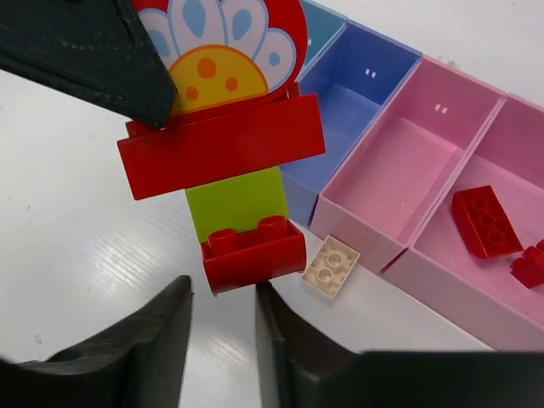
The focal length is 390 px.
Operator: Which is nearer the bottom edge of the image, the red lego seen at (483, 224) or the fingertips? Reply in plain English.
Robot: The fingertips are closer to the bottom edge than the red lego seen at (483, 224).
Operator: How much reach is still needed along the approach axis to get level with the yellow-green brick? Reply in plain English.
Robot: About 0.011 meters, forward only.
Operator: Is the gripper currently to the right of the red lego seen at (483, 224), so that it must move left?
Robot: no
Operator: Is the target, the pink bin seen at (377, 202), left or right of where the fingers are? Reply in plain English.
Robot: From what I can see, right.
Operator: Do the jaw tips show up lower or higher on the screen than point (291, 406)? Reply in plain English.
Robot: The jaw tips are higher in the 2D image.
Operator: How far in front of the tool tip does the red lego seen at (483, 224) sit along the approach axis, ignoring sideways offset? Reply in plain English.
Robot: 0.138 meters in the pointing direction.
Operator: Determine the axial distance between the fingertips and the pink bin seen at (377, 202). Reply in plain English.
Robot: 0.179 meters.
